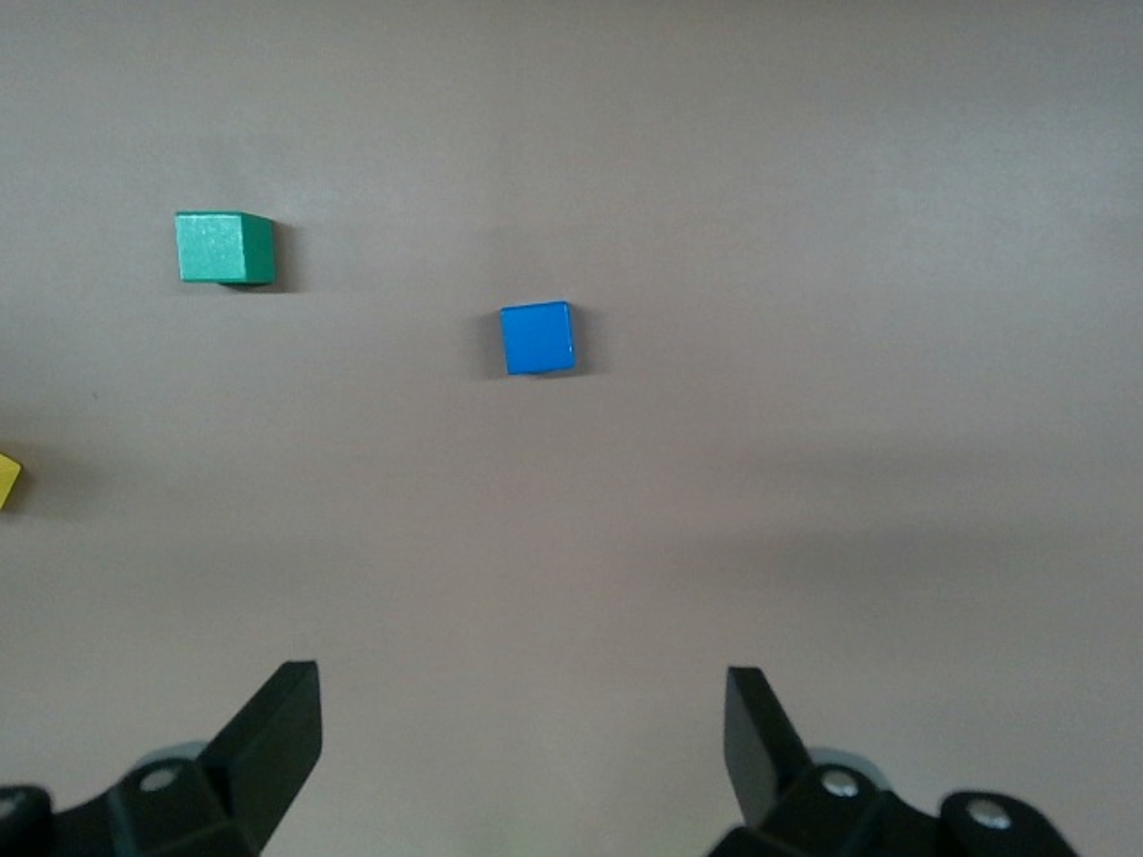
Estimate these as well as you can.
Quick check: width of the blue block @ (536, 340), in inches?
2.0 inches.
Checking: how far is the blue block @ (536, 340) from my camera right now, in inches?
19.9 inches.
